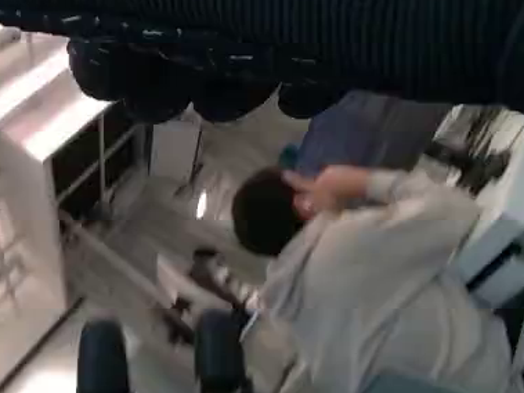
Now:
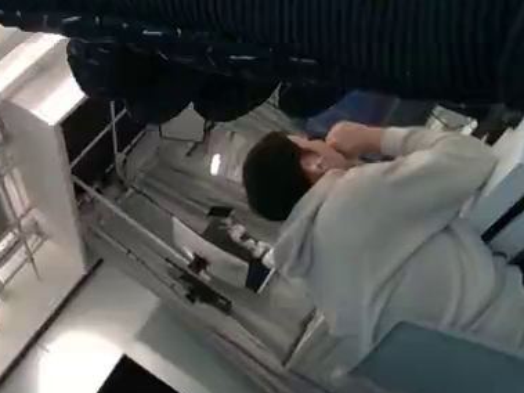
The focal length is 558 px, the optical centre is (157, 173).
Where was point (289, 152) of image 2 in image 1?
[279, 195]
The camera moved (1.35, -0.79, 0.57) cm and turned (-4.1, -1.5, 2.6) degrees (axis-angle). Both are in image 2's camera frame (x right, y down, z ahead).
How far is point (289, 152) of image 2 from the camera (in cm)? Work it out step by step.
Match in image 1: (279, 195)
Lens distortion: small
Without the rotation = (279, 195) rotated by (4.1, 1.5, -2.6) degrees = (294, 149)
Shift in x = 294 - 289 = 5 px, too small to triangulate
Depth ≈ 130.3 cm
